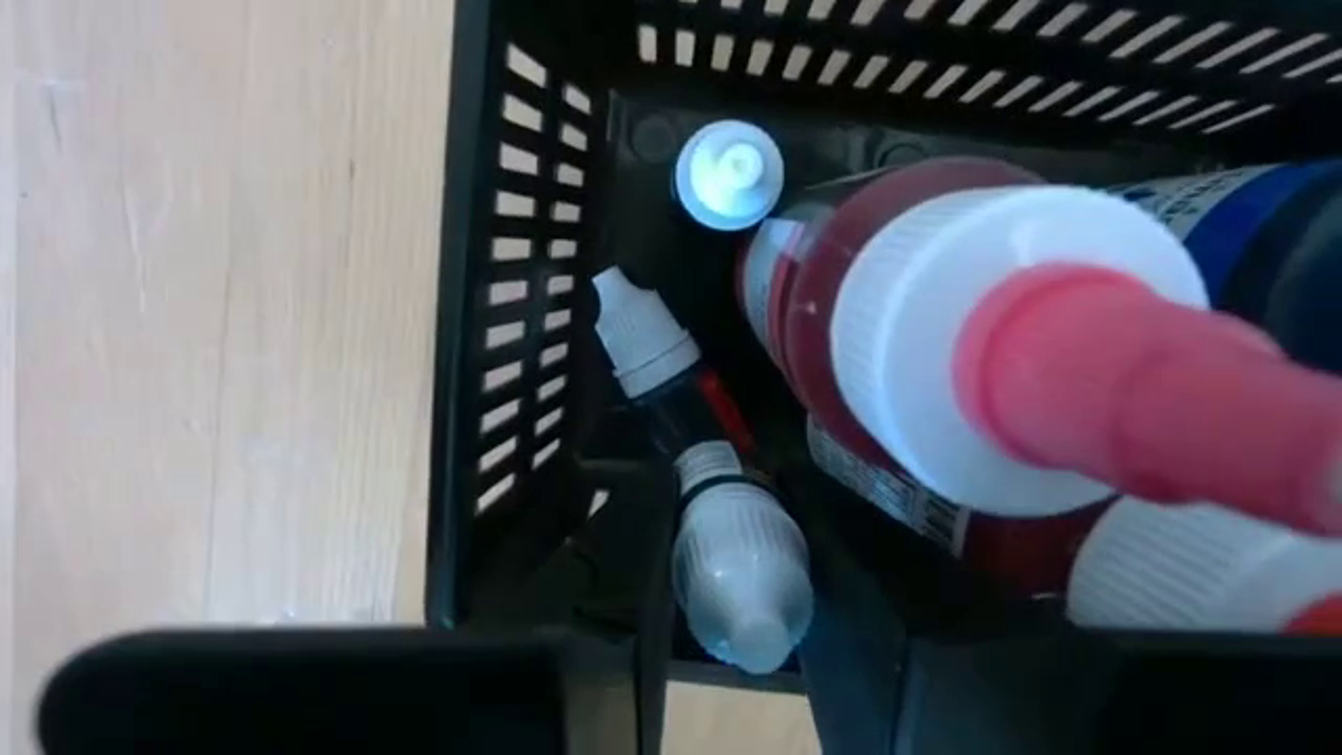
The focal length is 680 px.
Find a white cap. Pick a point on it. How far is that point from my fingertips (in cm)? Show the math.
Where the fingertips would meet: pixel (732, 489), depth ≈ 10.9 cm
White cap: pixel (728, 164), depth ≈ 10.8 cm
Forward = object depth - fingertip depth = 10.8 - 10.9 = -0.1 cm
Right of the fingertips ≈ -0.1 cm
Down from the fingertips ≈ -5.2 cm
Distance = √(forward² + right² + down²) = √((-0.1)² + (-0.1)² + (-5.2)²) = 5.2 cm
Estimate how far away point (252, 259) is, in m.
0.15
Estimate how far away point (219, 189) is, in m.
0.15
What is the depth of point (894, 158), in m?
0.14
